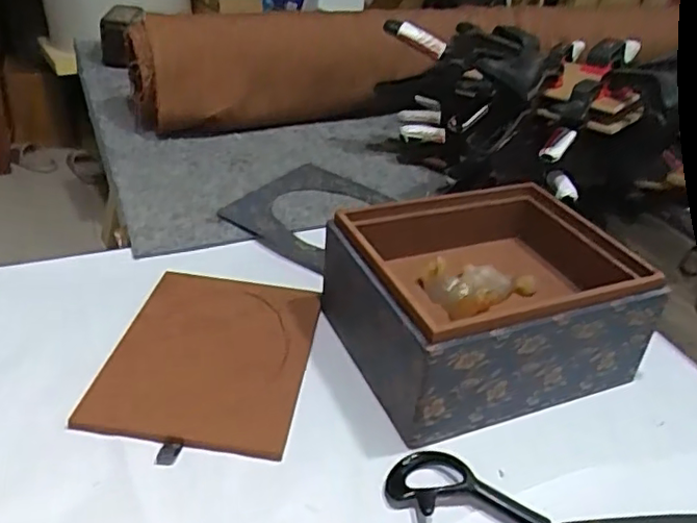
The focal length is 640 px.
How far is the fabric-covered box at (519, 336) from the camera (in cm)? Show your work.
Edge pixels: (321, 301), (666, 301)
True size: about 28.8 cm
Size in pixels = 666 - 321 = 345 px
Distance from the camera = focal length * true size / size in pixels = 640 * 28.8 / 345 = 53.4 cm
